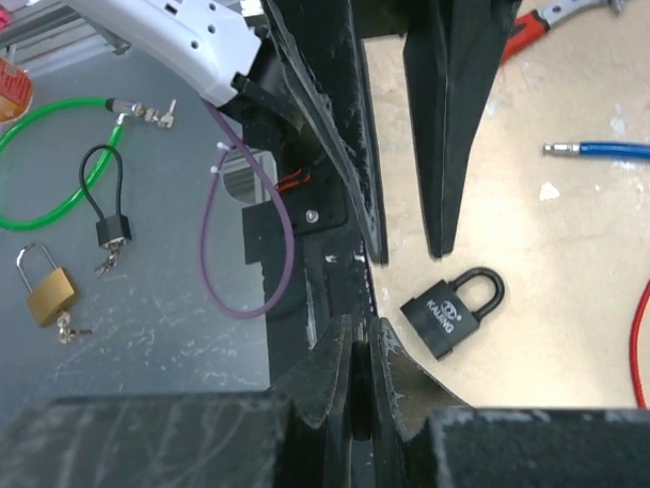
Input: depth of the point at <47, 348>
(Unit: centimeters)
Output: 55.6
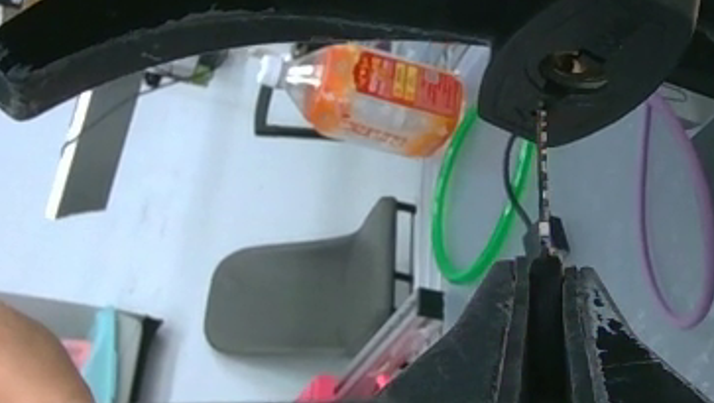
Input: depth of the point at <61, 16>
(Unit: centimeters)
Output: 16.5
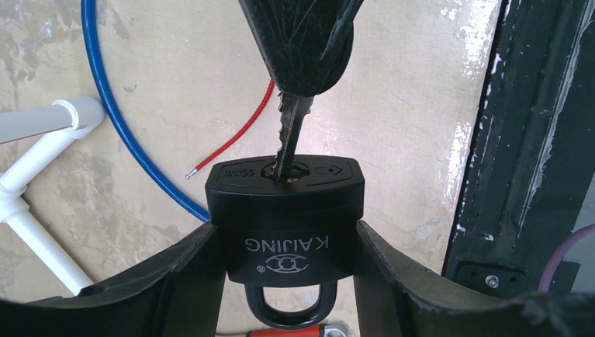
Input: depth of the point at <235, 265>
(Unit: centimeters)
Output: 13.0
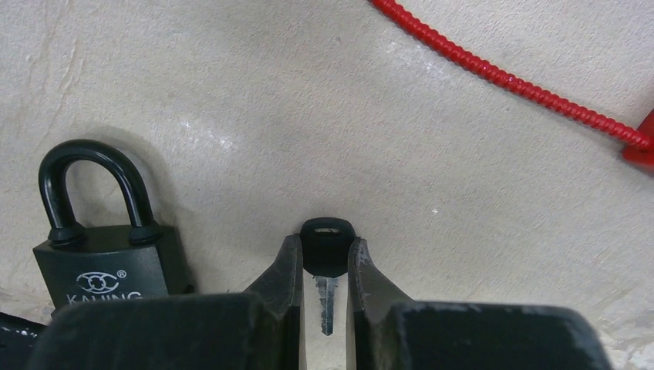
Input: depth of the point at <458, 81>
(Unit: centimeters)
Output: 12.5
